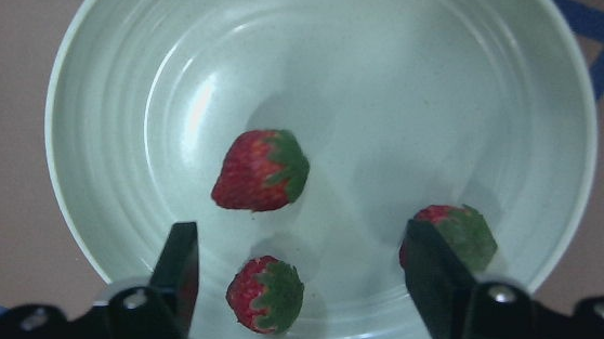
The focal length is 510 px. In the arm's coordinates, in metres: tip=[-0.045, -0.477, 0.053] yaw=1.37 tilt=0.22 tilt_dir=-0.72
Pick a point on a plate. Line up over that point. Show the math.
Plate: pixel (350, 20)
Spot straight below the gripper: (310, 177)
Error right in the image ≈ 0.014 m
Error up in the image ≈ 0.062 m
Image right, in the arm's axes = (cos(yaw), sin(yaw)) = (cos(1.37), sin(1.37)) = (0.199, 0.980)
Image up, in the arm's axes = (-sin(yaw), cos(yaw)) = (-0.980, 0.199)
Move = error right × image right + error up × image up = 0.014 × (0.199, 0.980) + 0.062 × (-0.980, 0.199) = (-0.058, 0.026) m
New position = tip + move = (-0.045, -0.477) + (-0.058, 0.026) = (-0.103, -0.451) m
Distance to move = √((-0.058)² + 0.026²) = 0.064 m
Lined up before the move (within 0.02 m)? 0.064 ≥ 0.02, so no
